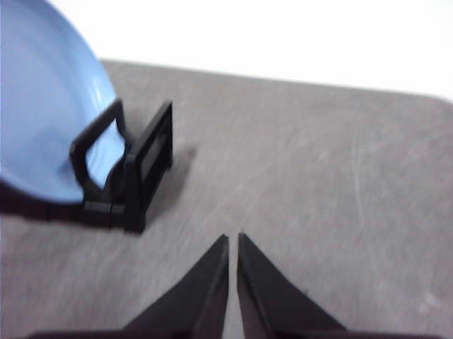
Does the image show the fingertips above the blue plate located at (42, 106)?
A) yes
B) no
B
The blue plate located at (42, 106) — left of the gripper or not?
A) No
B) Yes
B
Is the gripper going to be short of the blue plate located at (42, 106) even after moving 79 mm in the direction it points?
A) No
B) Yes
B
